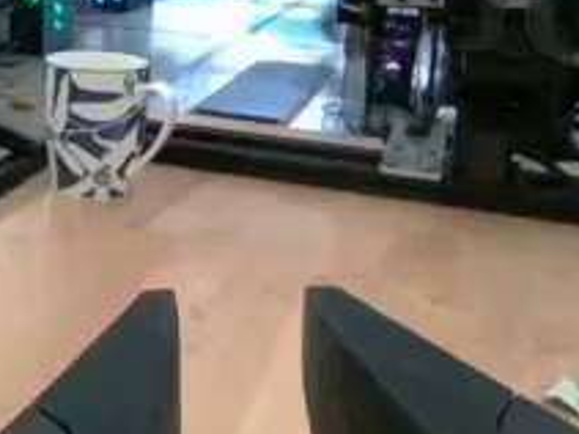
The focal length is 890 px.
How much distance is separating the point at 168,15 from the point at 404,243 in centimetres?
467.1

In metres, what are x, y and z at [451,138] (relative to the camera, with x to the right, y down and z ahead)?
(0.139, -0.070, 0.812)

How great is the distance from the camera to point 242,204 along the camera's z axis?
70.3 cm

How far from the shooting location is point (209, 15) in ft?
16.948

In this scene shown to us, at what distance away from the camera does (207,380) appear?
45.6cm

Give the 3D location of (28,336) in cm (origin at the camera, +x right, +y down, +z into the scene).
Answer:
(-14.2, 6.5, 47.3)

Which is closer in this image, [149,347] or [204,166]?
[149,347]

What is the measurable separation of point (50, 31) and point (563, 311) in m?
4.168

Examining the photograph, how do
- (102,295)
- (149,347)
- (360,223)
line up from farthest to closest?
(360,223), (102,295), (149,347)

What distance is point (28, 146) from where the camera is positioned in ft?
2.368

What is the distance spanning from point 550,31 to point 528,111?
192 mm

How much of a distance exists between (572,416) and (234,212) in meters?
0.299

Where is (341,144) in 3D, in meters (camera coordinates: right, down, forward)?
(0.044, -0.067, 0.819)

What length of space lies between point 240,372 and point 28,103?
339.3cm

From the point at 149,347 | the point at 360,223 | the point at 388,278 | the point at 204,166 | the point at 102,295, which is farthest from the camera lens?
the point at 204,166

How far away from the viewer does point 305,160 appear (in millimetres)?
772

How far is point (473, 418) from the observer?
0.075 meters

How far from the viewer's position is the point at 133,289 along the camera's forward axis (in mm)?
541

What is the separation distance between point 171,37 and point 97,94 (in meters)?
4.235

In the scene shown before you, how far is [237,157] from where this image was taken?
0.777 meters

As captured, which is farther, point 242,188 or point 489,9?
point 242,188

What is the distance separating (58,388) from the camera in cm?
7.6
